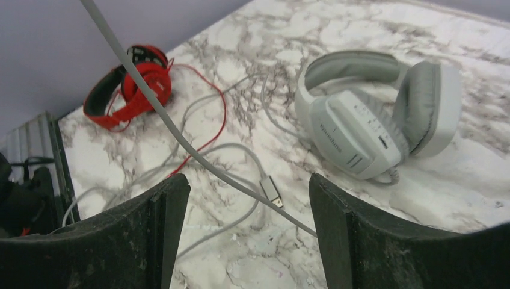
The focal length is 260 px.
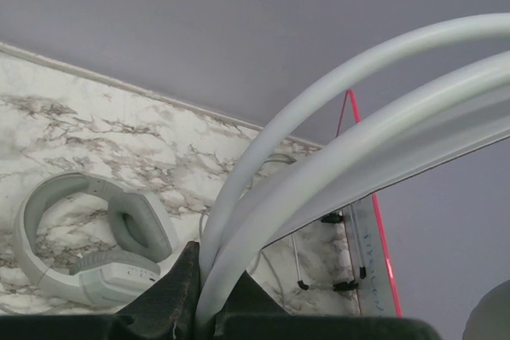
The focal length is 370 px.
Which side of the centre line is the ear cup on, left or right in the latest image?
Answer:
left
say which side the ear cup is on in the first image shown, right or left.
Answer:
right
